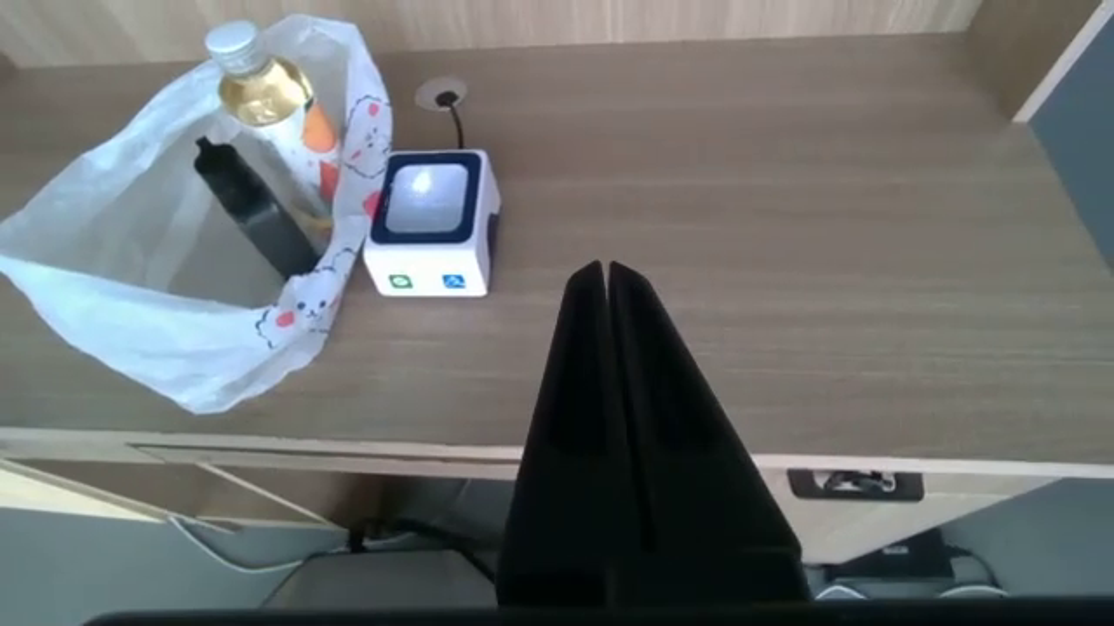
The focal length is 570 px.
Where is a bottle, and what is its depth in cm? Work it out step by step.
Location: (265, 87)
Endpoints: (262, 139), (319, 102)
Apparent size = √((319 - 262)² + (139 - 102)²) = 68 px
True size ≈ 5.3 cm
Distance = focal length · true size / apparent size = 570 · 5.3 / 68 = 44.4 cm
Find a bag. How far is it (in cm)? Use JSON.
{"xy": [171, 261], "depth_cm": 50.7}
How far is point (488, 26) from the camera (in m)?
0.641
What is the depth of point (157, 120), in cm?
47.7
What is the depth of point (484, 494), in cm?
109.3
